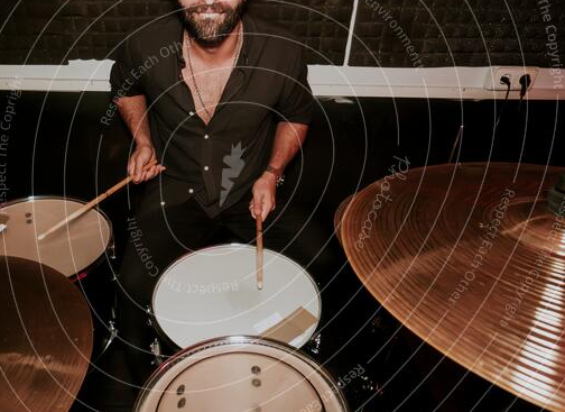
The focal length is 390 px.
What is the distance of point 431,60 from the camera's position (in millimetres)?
2561

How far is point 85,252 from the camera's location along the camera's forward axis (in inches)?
49.3

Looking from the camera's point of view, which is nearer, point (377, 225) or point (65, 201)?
point (377, 225)

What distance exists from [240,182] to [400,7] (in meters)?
1.45

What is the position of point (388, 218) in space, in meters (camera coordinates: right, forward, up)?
(0.27, 1.09, -0.03)

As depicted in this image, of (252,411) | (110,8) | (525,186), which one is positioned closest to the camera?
(252,411)

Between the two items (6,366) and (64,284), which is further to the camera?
(64,284)

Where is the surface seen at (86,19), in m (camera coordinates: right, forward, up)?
(-1.13, 2.13, 1.07)

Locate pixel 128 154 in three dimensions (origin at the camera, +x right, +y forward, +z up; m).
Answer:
(-0.85, 2.06, 0.28)

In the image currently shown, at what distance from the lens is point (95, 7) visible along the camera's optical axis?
2.10 m

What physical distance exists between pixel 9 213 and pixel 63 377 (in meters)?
0.88

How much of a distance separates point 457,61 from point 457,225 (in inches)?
74.5

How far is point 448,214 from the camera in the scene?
1.09 m

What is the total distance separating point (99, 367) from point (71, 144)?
128 centimetres

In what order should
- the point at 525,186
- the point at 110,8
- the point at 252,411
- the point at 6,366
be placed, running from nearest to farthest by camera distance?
the point at 6,366 < the point at 252,411 < the point at 525,186 < the point at 110,8

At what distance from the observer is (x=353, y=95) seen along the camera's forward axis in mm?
2570

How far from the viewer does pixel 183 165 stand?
69.4 inches

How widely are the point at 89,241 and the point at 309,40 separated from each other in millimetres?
1749

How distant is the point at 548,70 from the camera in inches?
107

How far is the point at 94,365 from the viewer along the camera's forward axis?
1442 mm

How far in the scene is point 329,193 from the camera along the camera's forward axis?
2.11 metres

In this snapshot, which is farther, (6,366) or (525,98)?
(525,98)

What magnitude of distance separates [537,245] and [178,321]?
90 centimetres
